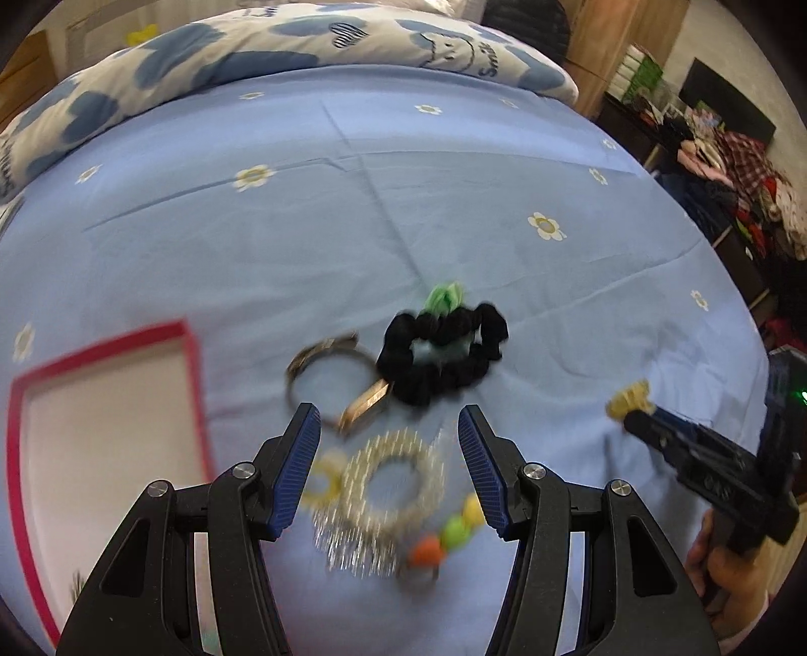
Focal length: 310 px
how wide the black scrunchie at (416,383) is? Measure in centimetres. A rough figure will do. 5
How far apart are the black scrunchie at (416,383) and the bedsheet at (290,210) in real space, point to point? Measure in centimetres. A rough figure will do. 19
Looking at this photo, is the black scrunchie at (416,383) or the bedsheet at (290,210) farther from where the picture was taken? bedsheet
